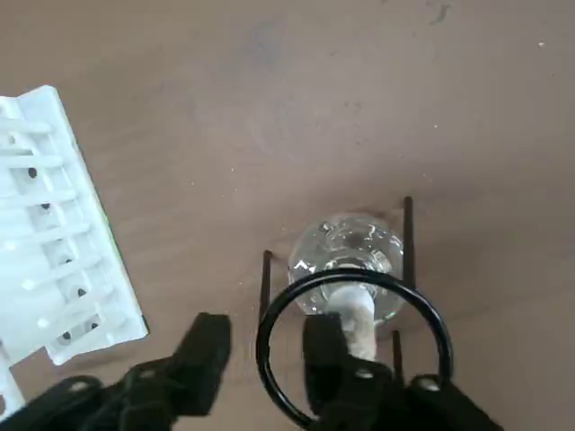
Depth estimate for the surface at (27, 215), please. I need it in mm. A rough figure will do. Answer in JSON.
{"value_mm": 292}

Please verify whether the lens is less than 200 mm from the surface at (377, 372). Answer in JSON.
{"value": true}

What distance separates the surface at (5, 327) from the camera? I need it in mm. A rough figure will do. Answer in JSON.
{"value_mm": 227}

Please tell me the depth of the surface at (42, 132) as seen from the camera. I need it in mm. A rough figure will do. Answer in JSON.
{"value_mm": 278}

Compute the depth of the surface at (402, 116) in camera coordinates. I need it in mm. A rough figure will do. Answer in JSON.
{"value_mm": 238}

